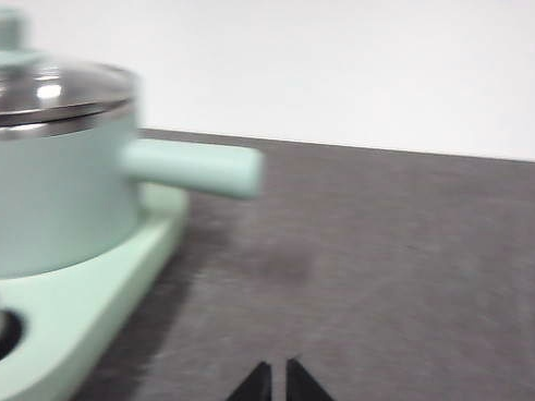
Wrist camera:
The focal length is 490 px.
- Tell me whether the steamer at (24, 185) is left or right of the end effector. Answer in JSON.
- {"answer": "left"}
- The steamer at (24, 185) — how far ahead of the fingertips along the approach axis in inches? Answer in JSON.
- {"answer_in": 6.1}
